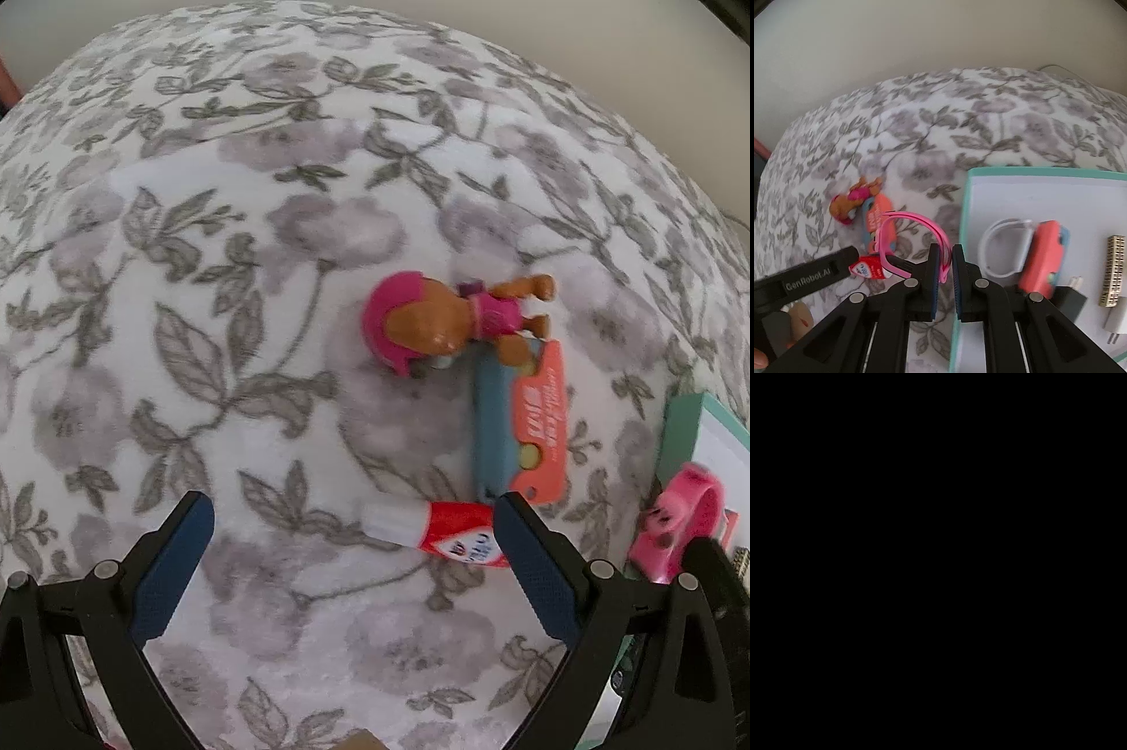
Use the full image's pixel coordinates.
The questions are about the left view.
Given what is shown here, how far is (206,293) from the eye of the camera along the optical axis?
153mm

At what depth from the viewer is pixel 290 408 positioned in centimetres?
14.7

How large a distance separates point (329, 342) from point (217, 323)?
5.4cm

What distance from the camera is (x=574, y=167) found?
0.638 feet

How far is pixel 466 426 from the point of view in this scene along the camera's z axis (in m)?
0.153

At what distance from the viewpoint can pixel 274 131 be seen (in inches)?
6.31

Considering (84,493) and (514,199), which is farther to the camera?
(514,199)

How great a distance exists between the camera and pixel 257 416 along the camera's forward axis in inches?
5.69

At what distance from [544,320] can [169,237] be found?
7.41 inches

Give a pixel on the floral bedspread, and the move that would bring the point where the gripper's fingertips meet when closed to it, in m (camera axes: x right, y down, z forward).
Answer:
(121, 287), offset (-0.123, -0.091, 0.021)

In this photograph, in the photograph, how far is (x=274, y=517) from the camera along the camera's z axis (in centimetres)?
13.7

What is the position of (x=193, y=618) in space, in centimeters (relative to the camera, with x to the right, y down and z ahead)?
(-8.4, 11.3, 12.1)

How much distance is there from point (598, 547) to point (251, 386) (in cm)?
19.6

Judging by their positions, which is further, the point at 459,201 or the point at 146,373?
the point at 459,201

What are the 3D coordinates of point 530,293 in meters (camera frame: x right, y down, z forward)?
(0.062, -0.033, 0.130)

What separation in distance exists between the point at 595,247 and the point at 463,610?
0.219m

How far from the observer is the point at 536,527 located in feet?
0.286
